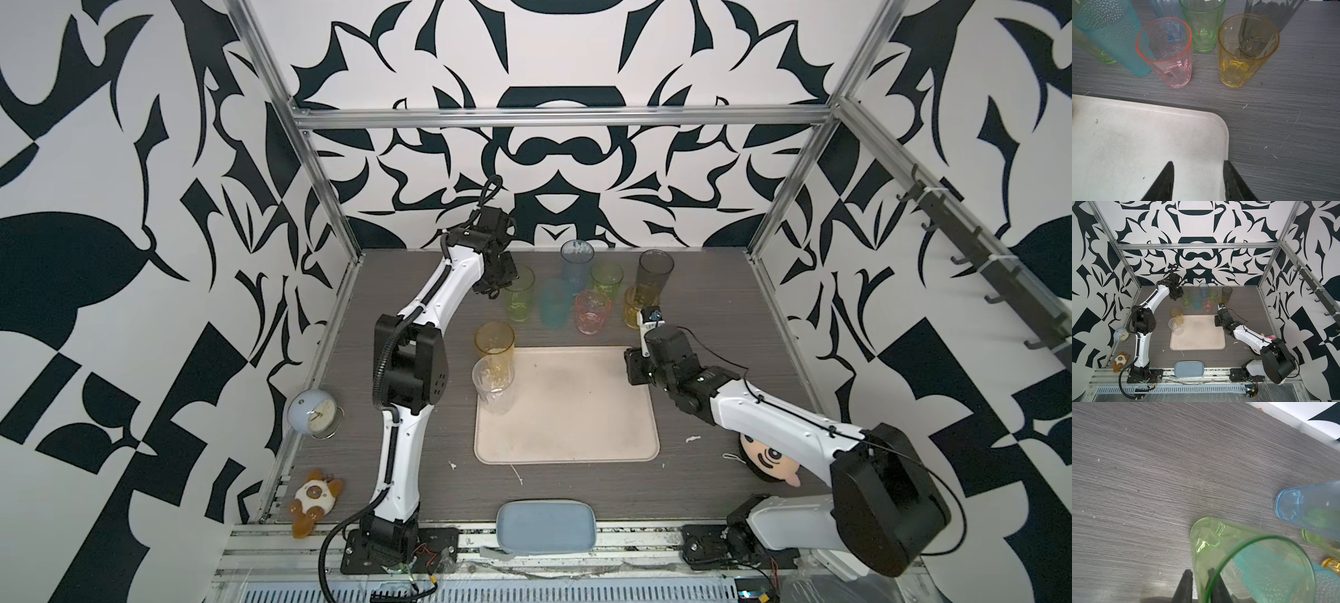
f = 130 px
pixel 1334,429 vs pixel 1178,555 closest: pixel 1178,555
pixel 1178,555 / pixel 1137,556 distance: 2.3 inches
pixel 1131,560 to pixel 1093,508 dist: 3.4 inches
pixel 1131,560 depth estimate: 7.2 inches
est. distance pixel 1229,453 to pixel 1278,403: 5.4 inches
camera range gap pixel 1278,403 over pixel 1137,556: 2.5 inches
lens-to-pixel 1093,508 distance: 6.6 inches
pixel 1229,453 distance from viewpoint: 8.7 inches
